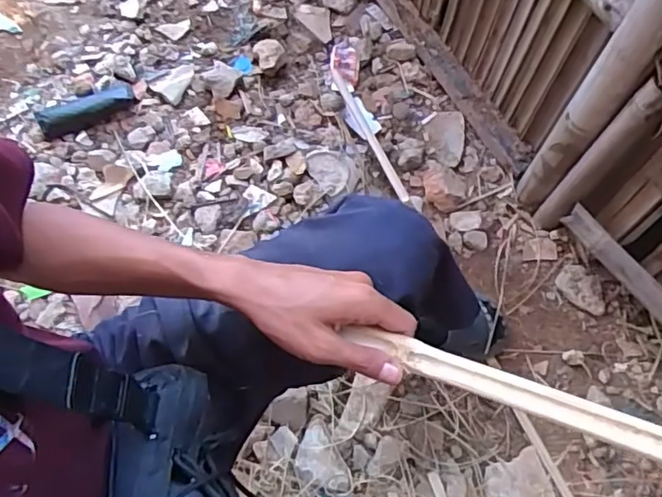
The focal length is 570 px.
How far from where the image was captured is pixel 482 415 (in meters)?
1.029

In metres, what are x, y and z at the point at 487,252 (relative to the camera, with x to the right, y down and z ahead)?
(0.322, 0.008, 1.174)

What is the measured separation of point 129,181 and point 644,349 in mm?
1088

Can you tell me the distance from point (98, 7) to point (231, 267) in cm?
132.6

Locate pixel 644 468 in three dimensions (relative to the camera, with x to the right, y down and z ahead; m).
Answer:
(0.544, 0.382, 0.992)

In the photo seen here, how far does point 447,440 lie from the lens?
100.1cm

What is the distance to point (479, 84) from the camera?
4.224ft

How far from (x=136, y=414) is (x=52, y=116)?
104.5cm

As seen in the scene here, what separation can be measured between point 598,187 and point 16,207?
0.932 metres

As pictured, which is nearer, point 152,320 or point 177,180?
point 152,320

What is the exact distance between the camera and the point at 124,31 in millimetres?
1432

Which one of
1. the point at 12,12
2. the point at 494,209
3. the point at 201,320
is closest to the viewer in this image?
the point at 201,320

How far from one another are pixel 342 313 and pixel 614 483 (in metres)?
0.797

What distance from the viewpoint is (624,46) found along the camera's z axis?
2.771 feet

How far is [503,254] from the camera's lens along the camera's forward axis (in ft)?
3.863

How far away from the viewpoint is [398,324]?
0.450 m

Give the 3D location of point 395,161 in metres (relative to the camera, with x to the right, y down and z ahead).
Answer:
(0.142, -0.190, 1.246)

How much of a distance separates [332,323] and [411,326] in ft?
0.219

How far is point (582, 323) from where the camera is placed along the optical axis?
111.3 cm

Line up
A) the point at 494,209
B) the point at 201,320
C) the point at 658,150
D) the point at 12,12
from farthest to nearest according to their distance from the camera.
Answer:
1. the point at 12,12
2. the point at 494,209
3. the point at 658,150
4. the point at 201,320

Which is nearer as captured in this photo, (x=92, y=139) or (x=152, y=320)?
(x=152, y=320)

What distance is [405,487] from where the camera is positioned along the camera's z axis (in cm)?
97.4

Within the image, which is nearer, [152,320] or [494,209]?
[152,320]
